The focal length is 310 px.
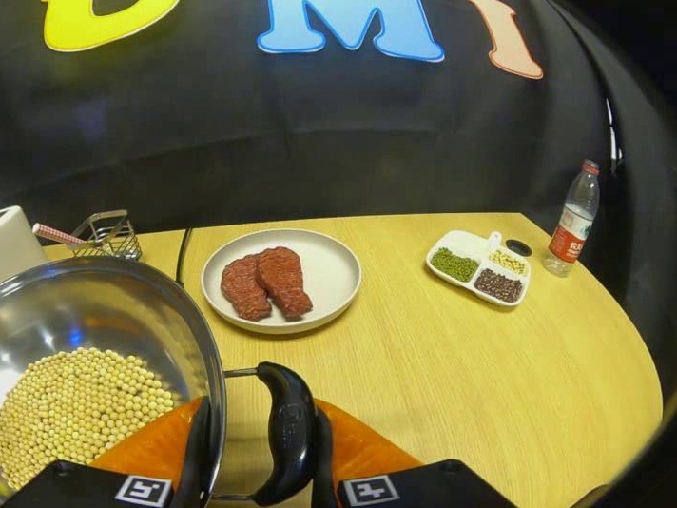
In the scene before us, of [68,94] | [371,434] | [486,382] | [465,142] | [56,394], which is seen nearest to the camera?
[371,434]

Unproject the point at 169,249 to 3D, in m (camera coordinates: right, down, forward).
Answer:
(-0.280, -0.011, 0.452)

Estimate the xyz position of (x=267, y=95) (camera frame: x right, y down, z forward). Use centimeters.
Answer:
(-10.3, -31.9, 46.1)

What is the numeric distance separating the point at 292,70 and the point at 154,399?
562mm

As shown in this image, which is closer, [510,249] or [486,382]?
[486,382]

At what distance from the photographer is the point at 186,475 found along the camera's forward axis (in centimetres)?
6.0

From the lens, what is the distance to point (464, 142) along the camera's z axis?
58.6 cm

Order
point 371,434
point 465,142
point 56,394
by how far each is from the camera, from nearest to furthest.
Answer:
point 371,434 < point 56,394 < point 465,142

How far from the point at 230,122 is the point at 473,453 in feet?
2.065

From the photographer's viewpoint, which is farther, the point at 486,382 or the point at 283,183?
the point at 283,183

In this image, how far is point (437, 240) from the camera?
538mm

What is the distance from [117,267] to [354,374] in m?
0.252

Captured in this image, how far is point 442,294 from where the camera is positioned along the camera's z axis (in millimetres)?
412

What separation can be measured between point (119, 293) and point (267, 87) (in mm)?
461

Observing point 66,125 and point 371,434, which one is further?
point 66,125

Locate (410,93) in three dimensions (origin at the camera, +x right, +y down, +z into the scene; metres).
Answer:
(0.162, -0.347, 0.509)

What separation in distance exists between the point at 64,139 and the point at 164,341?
0.535 meters

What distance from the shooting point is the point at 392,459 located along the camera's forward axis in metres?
0.079

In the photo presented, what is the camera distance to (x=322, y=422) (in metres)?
0.105

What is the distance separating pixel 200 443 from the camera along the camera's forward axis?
8.1cm

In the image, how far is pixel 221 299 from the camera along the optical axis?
0.360 metres

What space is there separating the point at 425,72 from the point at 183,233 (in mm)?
599

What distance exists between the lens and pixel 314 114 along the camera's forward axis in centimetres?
50.1
